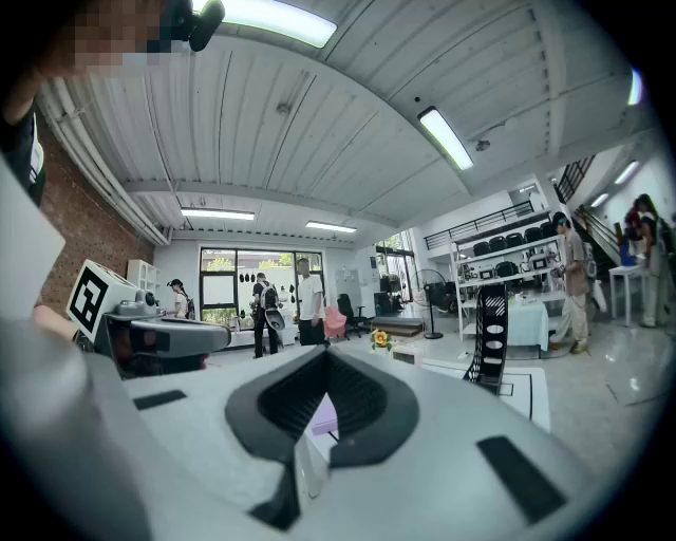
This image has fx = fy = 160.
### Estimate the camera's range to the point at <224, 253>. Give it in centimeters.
Somewhere near 376.4 cm.

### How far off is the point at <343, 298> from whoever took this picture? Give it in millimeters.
Close to 4424 mm.

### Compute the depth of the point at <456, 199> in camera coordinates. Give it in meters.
The camera is 2.702 m from the point at <456, 199>.

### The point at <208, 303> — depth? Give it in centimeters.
It's roughly 340.3 cm from the lens.

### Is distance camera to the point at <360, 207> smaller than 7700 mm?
yes

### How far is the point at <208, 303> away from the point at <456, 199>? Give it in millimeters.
Straight line: 6237 mm.

